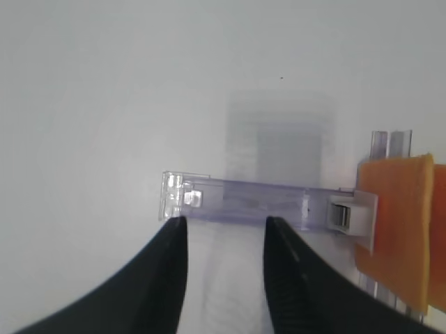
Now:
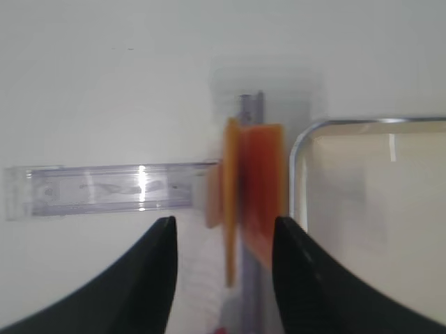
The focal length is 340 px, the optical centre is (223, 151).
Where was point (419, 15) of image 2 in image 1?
out of view
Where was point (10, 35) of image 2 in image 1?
[183, 56]
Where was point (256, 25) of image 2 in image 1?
[404, 72]
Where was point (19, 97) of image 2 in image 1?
[183, 111]
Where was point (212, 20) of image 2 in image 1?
[364, 63]
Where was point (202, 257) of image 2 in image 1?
hidden
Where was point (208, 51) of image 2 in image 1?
[356, 90]
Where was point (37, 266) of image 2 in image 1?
hidden
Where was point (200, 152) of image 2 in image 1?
[337, 181]
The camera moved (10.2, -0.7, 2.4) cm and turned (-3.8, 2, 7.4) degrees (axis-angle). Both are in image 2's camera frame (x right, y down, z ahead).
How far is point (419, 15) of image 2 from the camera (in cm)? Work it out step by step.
In image 1: out of view, so can't triangulate
Depth ≈ 25.9 cm
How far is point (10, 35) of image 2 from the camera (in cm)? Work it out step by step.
In image 1: (183, 56)
Lens distortion: small
With the camera's turn undone = (183, 56) rotated by (3.8, -2, -7.4) degrees = (156, 38)
Shift in x = 156 − 10 = 146 px
Pixels from centre = 156 − 223 = -67 px
Depth = (focal length × move right − pixels from centre × move ahead) / shift = (340 × 10.2 − (-67) × 2.4) / 146 = (3468 − (-160.8)) / 146 = 3628.8 / 146 = 24.9 cm
